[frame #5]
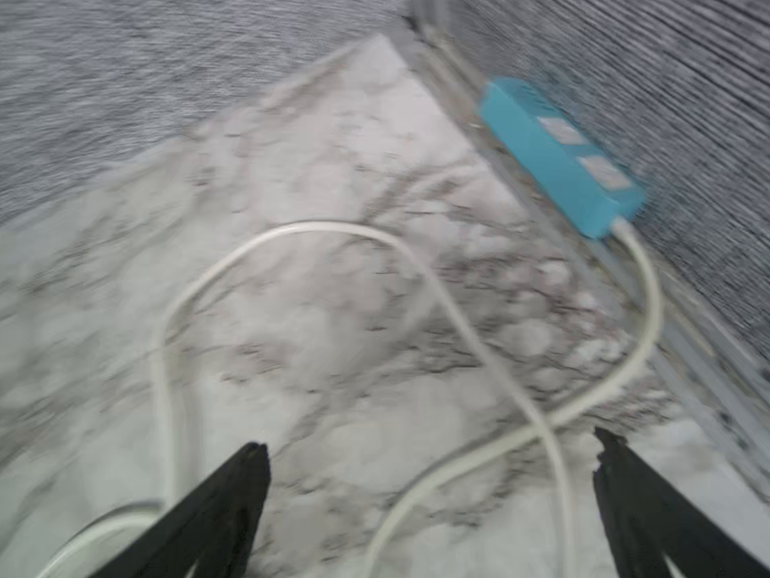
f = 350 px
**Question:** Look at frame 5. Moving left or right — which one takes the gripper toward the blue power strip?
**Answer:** right

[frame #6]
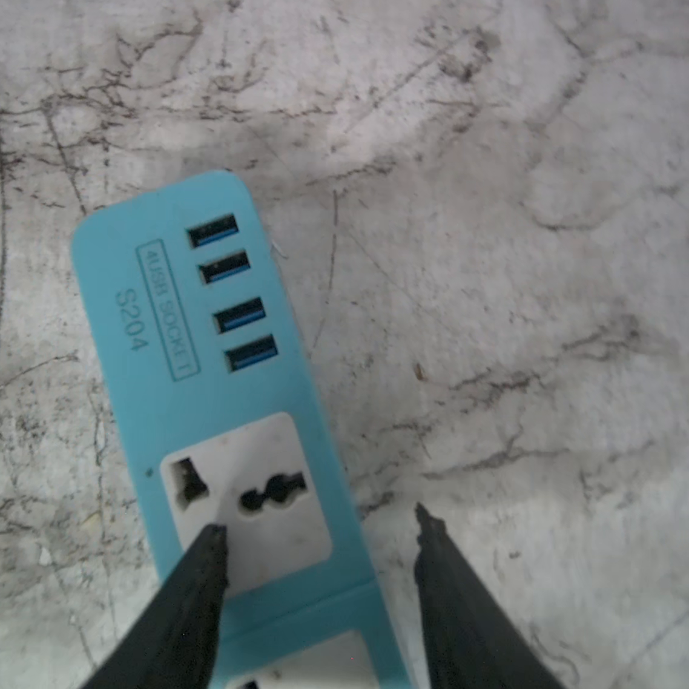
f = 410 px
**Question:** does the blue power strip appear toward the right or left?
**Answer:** left

